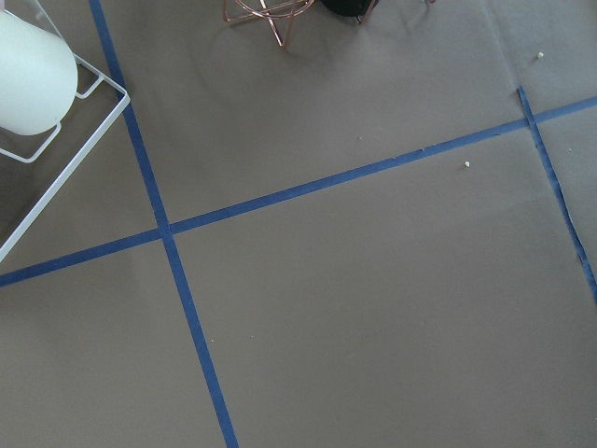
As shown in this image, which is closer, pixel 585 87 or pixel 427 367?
pixel 427 367

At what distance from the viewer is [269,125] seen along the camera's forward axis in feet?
1.399

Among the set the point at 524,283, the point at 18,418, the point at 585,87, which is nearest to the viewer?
the point at 18,418

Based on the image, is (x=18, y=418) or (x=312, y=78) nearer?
(x=18, y=418)

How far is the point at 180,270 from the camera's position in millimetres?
396

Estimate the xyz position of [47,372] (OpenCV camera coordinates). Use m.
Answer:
(-0.214, 0.124, 0.367)

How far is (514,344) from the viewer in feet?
1.439

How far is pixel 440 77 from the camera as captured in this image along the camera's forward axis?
0.463 meters

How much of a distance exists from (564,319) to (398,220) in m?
0.205

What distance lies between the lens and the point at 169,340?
1.269ft

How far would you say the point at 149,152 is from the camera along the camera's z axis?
40.5 centimetres

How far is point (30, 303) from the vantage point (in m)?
0.372

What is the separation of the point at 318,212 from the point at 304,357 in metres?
0.138

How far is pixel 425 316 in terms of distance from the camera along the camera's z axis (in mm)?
427

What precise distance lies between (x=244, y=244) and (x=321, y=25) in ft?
0.784

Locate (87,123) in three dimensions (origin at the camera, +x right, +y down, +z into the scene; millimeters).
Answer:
(-194, -95, 398)

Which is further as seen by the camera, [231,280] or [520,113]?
[520,113]

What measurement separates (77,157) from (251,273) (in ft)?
0.610

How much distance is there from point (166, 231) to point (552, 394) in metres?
0.416

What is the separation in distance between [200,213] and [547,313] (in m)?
0.366

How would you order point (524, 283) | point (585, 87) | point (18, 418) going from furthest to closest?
point (585, 87) > point (524, 283) > point (18, 418)

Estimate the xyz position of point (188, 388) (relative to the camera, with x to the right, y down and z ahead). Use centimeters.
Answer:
(-9.7, 14.4, 38.4)

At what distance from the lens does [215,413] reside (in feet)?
1.263
